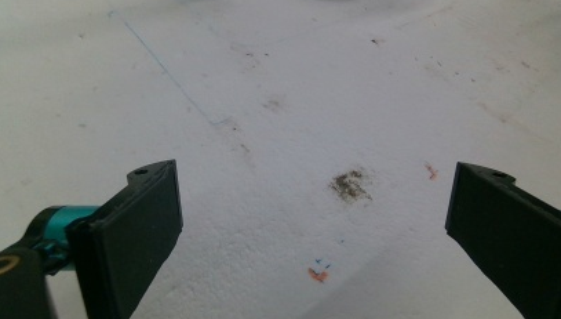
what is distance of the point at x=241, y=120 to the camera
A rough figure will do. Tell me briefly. Somewhere near 7 inches.
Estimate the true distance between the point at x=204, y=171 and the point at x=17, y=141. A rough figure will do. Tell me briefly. It's about 4 inches.
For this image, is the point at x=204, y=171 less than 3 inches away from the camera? no
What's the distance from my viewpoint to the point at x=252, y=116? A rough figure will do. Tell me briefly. Maybe 7 inches.
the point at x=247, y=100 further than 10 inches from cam no
